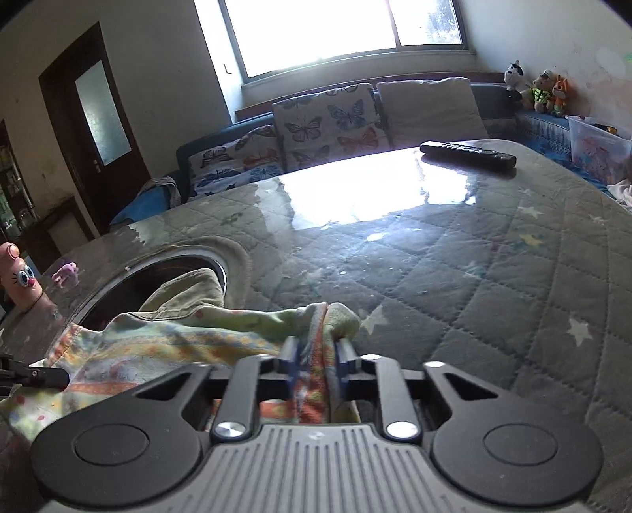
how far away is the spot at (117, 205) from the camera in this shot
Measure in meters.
2.282m
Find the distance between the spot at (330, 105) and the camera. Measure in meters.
1.467m
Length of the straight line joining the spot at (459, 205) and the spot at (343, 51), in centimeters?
251.6cm
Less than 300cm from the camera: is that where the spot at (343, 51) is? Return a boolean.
True
